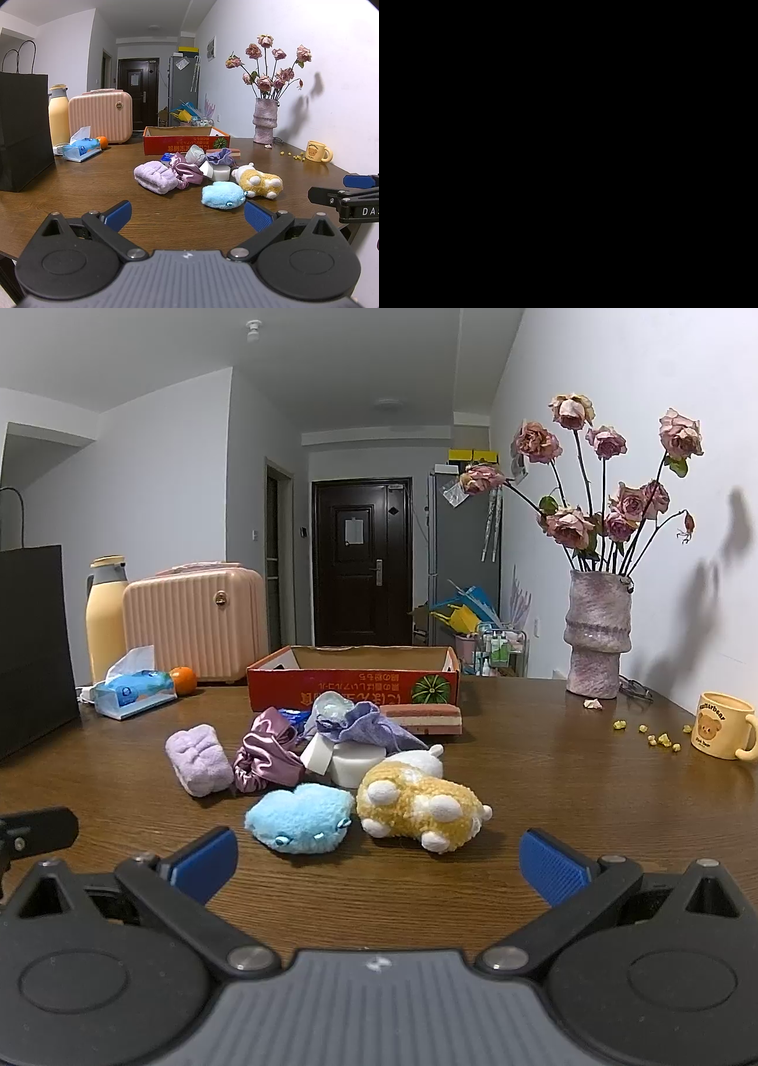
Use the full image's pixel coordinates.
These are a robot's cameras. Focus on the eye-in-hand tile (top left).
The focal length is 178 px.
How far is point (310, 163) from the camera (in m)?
0.610
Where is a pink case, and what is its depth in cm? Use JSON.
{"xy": [100, 116], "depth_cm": 69.6}
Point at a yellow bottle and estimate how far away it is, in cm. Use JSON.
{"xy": [58, 118], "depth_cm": 65.7}
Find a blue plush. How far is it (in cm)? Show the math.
Location: (222, 194)
Edge pixels: (201, 195), (245, 195)
Size in pixels = 245 - 201 = 44 px
True size ≈ 8.7 cm
Depth = focal length · true size / size in pixels = 178 · 8.7 / 44 = 35.2 cm
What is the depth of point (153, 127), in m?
0.820
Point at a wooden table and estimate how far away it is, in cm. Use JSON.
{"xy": [71, 190], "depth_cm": 36.3}
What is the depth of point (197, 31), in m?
3.099
